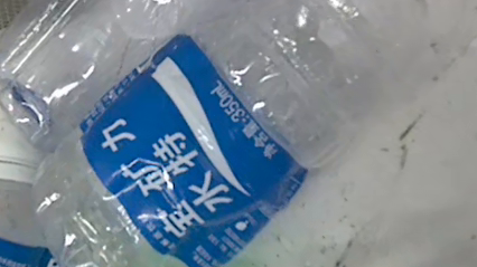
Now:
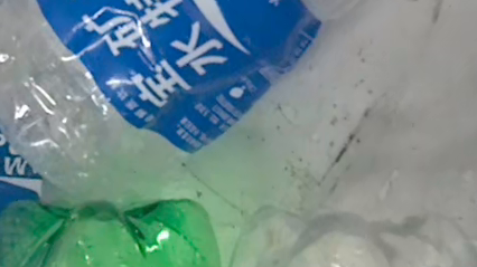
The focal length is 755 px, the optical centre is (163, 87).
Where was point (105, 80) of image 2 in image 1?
[137, 216]
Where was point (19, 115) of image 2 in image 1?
[68, 243]
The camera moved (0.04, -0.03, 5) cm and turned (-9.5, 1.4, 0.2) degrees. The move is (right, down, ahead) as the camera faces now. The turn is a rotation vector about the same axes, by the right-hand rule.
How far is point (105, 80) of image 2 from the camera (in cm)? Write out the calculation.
In image 1: (137, 216)
Lens distortion: small, but non-square pixels can throw off triangulation
Depth ~ 17.3 cm
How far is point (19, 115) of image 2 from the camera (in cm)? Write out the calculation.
In image 1: (68, 243)
Lens distortion: small, but non-square pixels can throw off triangulation
Depth ~ 18.3 cm
